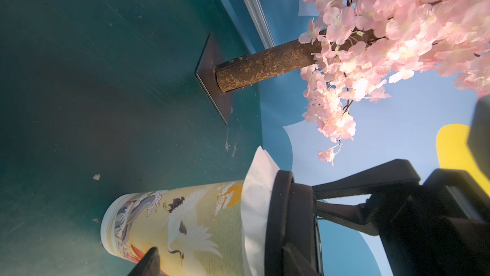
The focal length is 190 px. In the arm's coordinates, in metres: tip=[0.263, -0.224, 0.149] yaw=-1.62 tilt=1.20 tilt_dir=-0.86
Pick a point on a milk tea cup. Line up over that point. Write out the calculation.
Milk tea cup: pixel (188, 221)
Going straight down, the gripper lands at: (73, 217)
Error right in the picture ≈ 0.019 m
Error up in the picture ≈ 0.004 m
Picture right, in the arm's axes = (cos(yaw), sin(yaw)) = (cos(-1.62), sin(-1.62)) = (-0.049, -0.999)
Picture up, in the arm's axes = (-sin(yaw), cos(yaw)) = (0.999, -0.049)
Move = error right × picture right + error up × picture up = 0.019 × (-0.049, -0.999) + 0.004 × (0.999, -0.049) = (0.003, -0.019) m
Target = tip + move = (0.263, -0.224) + (0.003, -0.019) = (0.266, -0.243) m
Distance to move = √(0.003² + (-0.019)²) = 0.019 m
Lined up before moving (within 0.02 m)? 0.019 < 0.02, so yes
